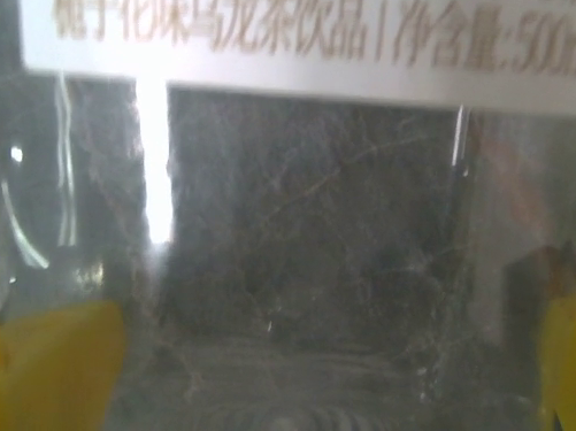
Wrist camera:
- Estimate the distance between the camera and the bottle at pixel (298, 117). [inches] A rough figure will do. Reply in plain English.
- In this image, the depth of the bottle at pixel (298, 117) is roughly 4 inches.
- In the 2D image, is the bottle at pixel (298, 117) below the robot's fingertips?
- No.
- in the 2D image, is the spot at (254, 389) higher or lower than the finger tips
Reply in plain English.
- The spot at (254, 389) is lower in the 2D image.
